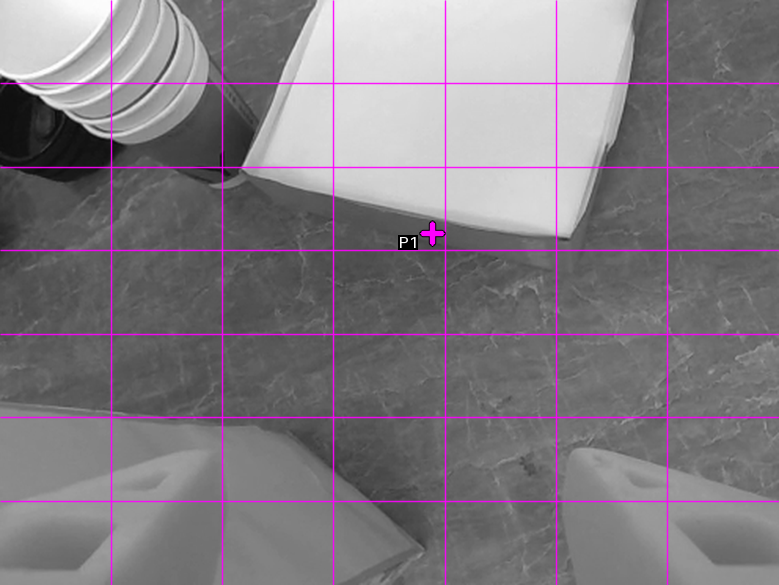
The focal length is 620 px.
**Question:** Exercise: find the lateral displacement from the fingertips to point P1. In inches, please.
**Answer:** Right 1.0 inches

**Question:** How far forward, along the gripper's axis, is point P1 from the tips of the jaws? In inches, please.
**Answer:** 10.5 inches

